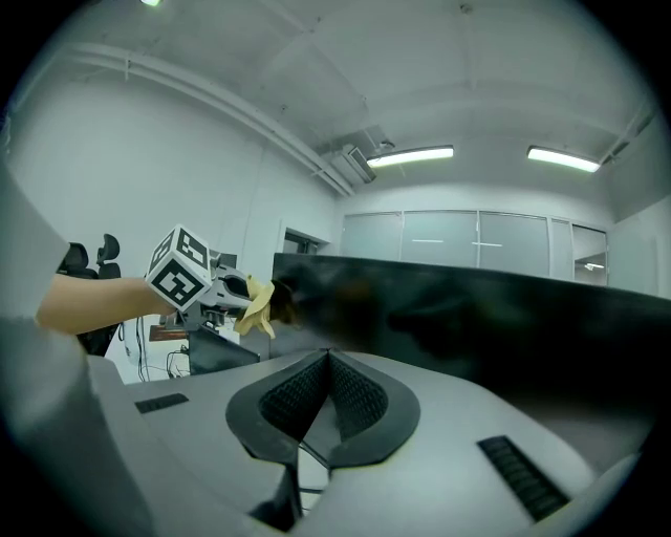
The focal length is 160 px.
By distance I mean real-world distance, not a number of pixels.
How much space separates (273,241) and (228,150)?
1.380 metres

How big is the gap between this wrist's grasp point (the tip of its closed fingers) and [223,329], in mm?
985

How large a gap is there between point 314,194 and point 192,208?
200.5 centimetres

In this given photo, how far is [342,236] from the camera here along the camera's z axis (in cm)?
317.7

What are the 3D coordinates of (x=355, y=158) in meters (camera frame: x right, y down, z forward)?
(0.357, -1.813, 2.288)

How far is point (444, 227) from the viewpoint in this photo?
211.2 cm

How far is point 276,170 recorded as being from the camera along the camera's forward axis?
82.06 inches

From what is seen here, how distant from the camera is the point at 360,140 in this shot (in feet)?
7.682

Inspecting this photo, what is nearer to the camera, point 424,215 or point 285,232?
point 424,215

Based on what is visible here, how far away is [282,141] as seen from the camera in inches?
67.84

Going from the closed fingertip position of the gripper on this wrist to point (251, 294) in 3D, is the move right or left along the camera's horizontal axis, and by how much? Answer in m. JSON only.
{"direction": "left", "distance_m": 0.144}

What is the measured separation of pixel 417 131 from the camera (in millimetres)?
1941

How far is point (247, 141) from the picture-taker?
163.8 centimetres

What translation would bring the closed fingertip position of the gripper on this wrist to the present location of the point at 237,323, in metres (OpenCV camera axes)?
(-0.168, 0.046, 0.146)

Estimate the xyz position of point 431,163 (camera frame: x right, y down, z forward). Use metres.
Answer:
(1.688, -1.840, 2.193)

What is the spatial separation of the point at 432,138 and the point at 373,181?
1339 mm

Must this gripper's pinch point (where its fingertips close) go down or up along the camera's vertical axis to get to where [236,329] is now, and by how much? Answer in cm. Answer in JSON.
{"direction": "down", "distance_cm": 5.8}

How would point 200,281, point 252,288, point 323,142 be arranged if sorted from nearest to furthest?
point 200,281
point 252,288
point 323,142

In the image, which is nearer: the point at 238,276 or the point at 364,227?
the point at 238,276

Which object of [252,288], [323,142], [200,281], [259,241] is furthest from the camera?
[323,142]

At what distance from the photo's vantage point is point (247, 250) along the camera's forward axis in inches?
76.14

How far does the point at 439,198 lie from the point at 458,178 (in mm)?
483

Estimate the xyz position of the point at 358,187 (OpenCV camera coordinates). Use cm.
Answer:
(49.2, -169.3, 304.4)

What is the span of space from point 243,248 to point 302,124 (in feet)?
7.304

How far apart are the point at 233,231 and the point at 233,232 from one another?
0.52 inches

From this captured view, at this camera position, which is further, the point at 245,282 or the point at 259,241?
the point at 259,241

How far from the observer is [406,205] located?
2.471m
